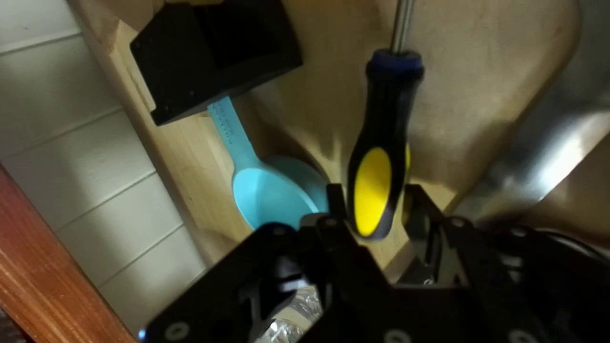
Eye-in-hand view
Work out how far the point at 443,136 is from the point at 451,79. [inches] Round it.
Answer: Close to 1 inch.
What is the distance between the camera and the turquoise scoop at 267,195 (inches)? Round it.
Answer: The camera is 9 inches from the turquoise scoop at 267,195.
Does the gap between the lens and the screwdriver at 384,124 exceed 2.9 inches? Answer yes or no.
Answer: Yes.
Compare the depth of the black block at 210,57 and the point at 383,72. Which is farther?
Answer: The black block at 210,57, I'd say.
